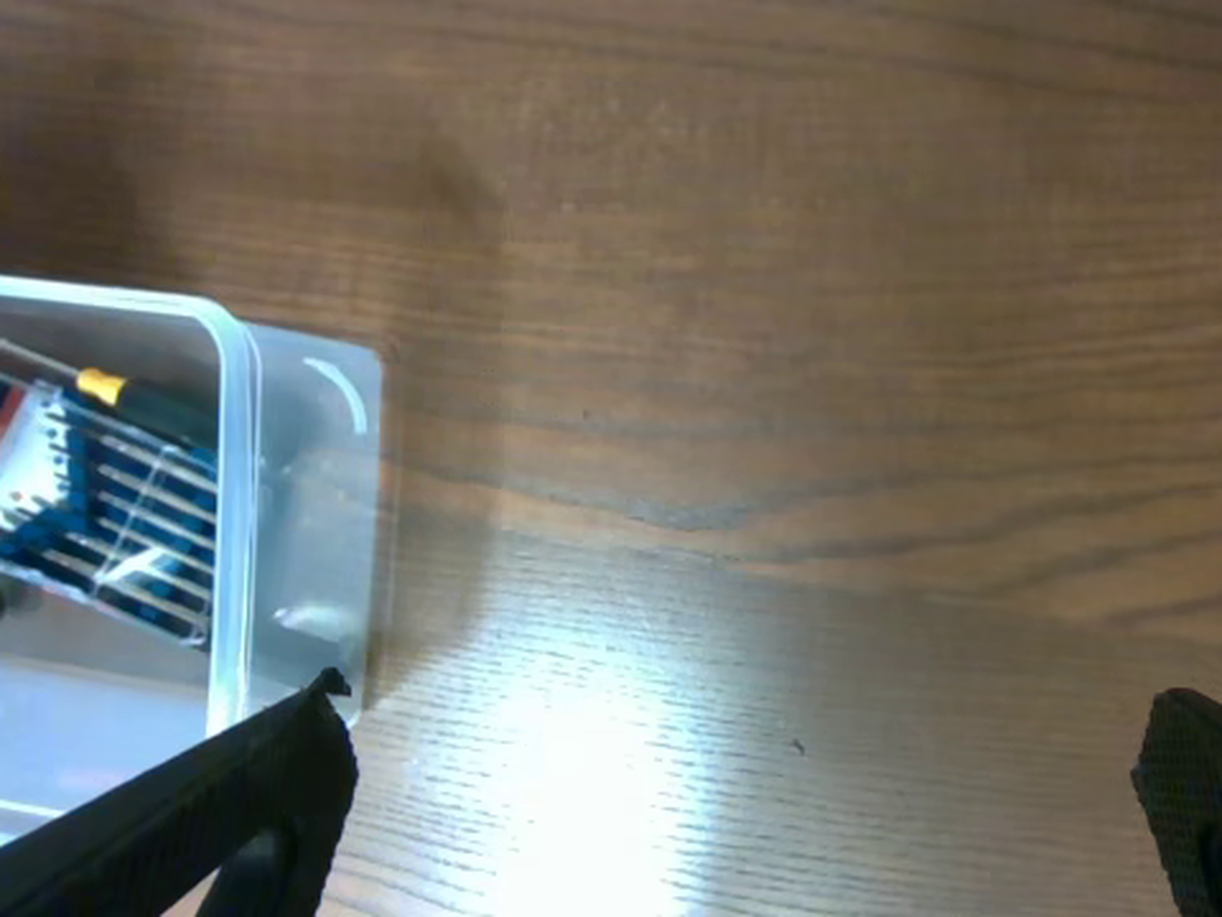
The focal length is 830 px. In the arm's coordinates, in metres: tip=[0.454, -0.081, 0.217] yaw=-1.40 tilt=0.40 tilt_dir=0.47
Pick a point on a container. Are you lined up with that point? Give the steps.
Container: at (75, 696)
Spot straight below the gripper: (814, 521)
Gap right in the picture ~ -0.335 m
Gap up in the picture ~ -0.090 m
Picture right, in the arm's axes = (cos(yaw), sin(yaw)) = (cos(-1.40), sin(-1.40)) = (0.170, -0.985)
Picture up, in the arm's axes = (-sin(yaw), cos(yaw)) = (0.985, 0.170)
Move = gap right * picture right + gap up * picture up = -0.335 * (0.170, -0.985) + (-0.090) * (0.985, 0.170) = (-0.146, 0.315) m
Goal = tip + move = (0.454, -0.081) + (-0.146, 0.315) = (0.308, 0.234) m
Length of the move = sqrt((-0.146)**2 + 0.315**2) = 0.347 m
Lined up (within 0.02 m)? 0.347 >= 0.02, so no
